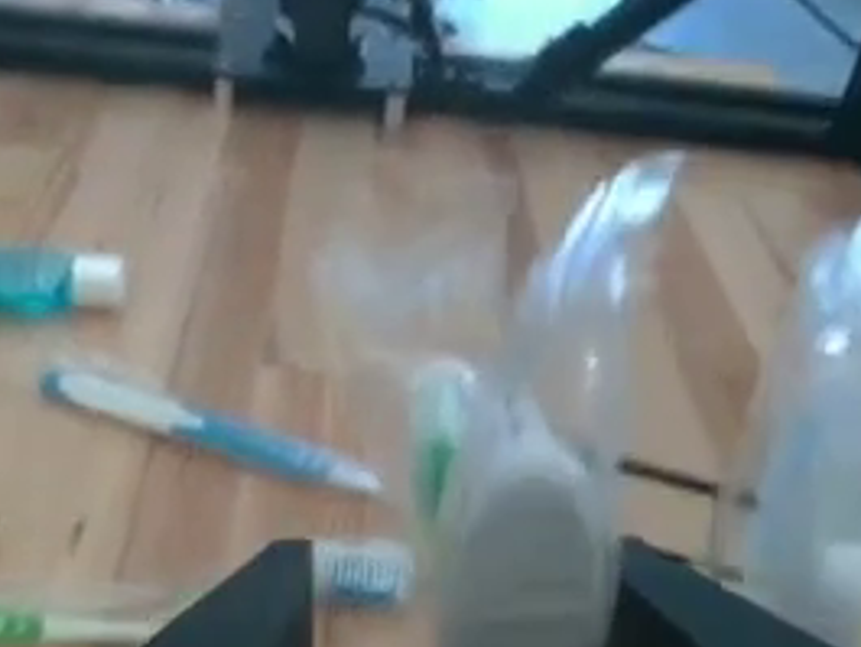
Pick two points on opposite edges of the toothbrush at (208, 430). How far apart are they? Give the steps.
True size ≈ 13.6 cm
Edge pixels: (42, 375), (378, 487)
Apparent size = √((378 − 42)² + (487 − 375)²) = 354 px
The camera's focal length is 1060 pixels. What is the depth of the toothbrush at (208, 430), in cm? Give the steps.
Distance = focal length × true size ÷ apparent size = 1060 × 13.6 ÷ 354 = 40.7 cm
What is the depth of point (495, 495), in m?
0.089
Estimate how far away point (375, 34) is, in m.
0.665
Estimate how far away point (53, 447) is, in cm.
37.5
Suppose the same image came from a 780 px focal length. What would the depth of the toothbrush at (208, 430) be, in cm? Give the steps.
Distance = focal length × true size ÷ apparent size = 780 × 13.6 ÷ 354 = 30.0 cm
